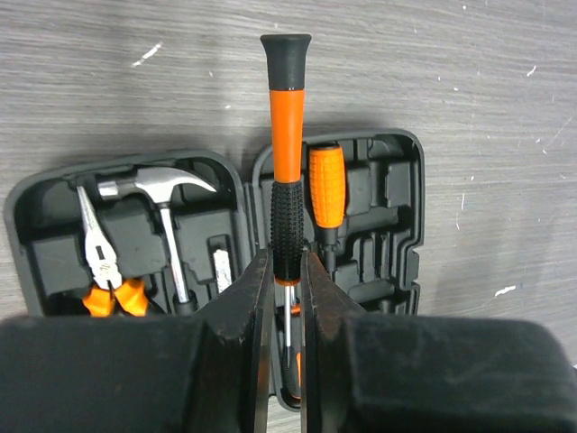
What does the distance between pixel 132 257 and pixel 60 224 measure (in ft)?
0.162

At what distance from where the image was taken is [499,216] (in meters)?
0.383

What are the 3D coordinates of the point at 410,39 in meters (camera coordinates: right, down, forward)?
(0.099, -0.146, 0.286)

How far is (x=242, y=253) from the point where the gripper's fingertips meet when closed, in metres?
0.119

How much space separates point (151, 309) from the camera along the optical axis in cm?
26.1

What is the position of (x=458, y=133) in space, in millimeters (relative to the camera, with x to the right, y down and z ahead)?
(159, -79, 331)

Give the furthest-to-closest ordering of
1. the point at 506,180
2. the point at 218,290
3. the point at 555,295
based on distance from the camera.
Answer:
the point at 555,295, the point at 506,180, the point at 218,290

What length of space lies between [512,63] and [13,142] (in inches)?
16.08

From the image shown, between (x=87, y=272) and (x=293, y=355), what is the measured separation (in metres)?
0.180

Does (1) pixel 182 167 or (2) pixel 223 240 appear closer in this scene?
(1) pixel 182 167

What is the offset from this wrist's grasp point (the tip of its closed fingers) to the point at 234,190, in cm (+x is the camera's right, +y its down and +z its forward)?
(-3.6, -3.6, 9.7)

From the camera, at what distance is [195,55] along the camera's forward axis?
24.1 centimetres

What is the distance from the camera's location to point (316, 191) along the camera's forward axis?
0.892 feet

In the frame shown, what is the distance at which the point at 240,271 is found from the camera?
270mm

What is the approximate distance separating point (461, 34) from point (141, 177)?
11.23 inches

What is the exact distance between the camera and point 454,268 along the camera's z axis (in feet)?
1.266

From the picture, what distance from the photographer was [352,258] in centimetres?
31.2

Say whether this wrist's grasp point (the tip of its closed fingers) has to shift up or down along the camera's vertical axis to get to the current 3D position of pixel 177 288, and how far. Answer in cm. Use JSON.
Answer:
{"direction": "down", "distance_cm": 3.6}

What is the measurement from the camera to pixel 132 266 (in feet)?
0.803

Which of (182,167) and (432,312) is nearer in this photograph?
(182,167)

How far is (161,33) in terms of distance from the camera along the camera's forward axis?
230 millimetres

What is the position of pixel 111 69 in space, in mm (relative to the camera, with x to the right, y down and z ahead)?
(-116, -97, 227)

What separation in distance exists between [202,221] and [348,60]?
167 mm

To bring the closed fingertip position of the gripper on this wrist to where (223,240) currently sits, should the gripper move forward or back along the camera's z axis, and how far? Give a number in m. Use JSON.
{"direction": "forward", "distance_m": 0.111}

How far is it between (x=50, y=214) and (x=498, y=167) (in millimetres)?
396

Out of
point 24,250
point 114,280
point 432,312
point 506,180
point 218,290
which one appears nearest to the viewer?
point 24,250
